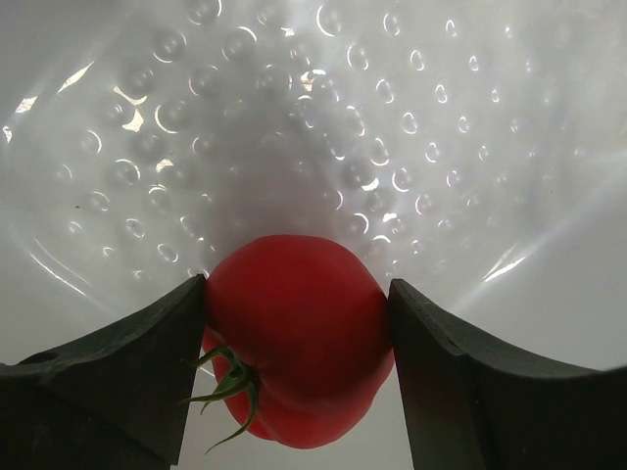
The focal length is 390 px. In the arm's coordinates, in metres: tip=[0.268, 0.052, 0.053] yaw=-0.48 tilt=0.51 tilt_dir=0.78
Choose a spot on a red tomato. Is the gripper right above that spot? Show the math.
Red tomato: at (294, 343)
Where the gripper would land: (299, 287)
Error right in the image ≈ -0.006 m
Error up in the image ≈ -0.002 m
Image right, in the arm's axes = (cos(yaw), sin(yaw)) = (cos(-0.48), sin(-0.48)) = (0.887, -0.462)
Image up, in the arm's axes = (-sin(yaw), cos(yaw)) = (0.462, 0.887)
Move = error right × image right + error up × image up = -0.006 × (0.887, -0.462) + (-0.002) × (0.462, 0.887) = (-0.006, 0.001) m
Target = tip + move = (0.268, 0.052) + (-0.006, 0.001) = (0.262, 0.053) m
Length of the move = √((-0.006)² + 0.001²) = 0.006 m
Lined up (within 0.02 m)? 0.006 < 0.02, so yes
